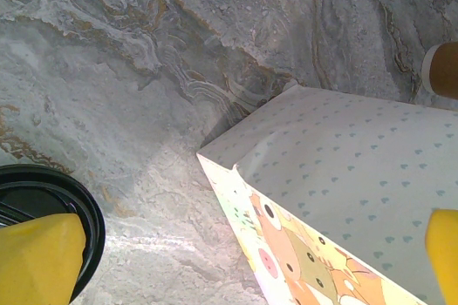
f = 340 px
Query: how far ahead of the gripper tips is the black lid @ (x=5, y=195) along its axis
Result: ~7.4 centimeters
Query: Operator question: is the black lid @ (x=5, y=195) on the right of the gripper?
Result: nope
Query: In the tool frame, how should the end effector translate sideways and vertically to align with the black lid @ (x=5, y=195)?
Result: left by 13.4 centimeters / down by 5.4 centimeters
